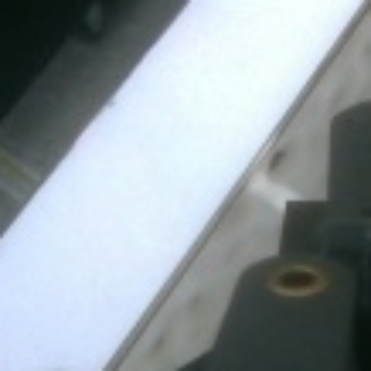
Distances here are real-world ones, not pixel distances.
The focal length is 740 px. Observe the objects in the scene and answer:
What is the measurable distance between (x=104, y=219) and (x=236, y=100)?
0.081m

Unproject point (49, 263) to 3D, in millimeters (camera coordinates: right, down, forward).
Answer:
(-58, 34, 360)

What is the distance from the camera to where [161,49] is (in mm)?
390

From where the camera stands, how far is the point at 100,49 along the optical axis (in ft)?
5.091

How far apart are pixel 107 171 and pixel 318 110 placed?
0.490 ft

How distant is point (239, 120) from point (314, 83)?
10.8 cm

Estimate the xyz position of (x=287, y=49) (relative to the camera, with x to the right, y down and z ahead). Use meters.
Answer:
(0.049, -0.065, 0.347)

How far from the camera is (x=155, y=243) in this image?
0.335 metres

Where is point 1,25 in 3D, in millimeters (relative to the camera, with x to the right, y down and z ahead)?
(-286, -259, 1252)

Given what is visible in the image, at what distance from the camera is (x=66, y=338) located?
0.336 metres

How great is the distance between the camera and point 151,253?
0.333m

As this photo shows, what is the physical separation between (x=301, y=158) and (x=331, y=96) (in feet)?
0.076

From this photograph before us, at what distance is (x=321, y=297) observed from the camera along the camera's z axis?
0.223ft

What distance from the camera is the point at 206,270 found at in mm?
236

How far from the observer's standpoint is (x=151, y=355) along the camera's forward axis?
9.23 inches

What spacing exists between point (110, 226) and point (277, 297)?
28.6 centimetres

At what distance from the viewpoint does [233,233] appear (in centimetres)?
23.8

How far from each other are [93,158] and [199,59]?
7.0 centimetres
